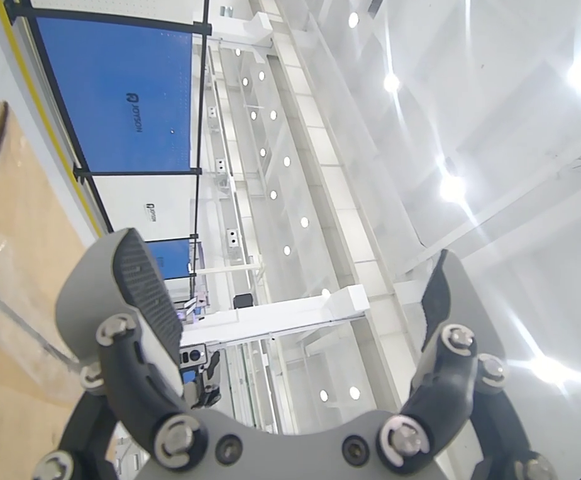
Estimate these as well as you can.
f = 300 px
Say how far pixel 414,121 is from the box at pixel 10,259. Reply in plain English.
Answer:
Taking depth into account, pixel 414,121 and the box at pixel 10,259 are 6.00 m apart.
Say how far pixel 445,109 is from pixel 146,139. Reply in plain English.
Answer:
Taking depth into account, pixel 445,109 and pixel 146,139 are 4.47 m apart.
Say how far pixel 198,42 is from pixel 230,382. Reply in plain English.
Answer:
Taking depth into account, pixel 198,42 and pixel 230,382 are 6.87 m apart.
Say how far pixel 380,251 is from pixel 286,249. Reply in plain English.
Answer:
Taking depth into account, pixel 380,251 and pixel 286,249 are 2.58 m apart.
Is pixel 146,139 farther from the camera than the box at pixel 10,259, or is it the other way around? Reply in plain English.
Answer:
Of pixel 146,139 and the box at pixel 10,259, the camera is farther from pixel 146,139.
